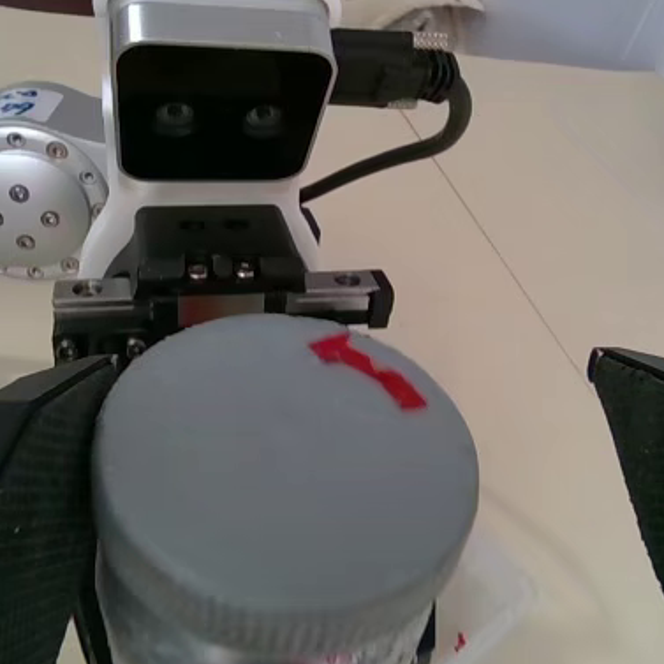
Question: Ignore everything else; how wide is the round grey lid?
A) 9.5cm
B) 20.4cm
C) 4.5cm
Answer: C

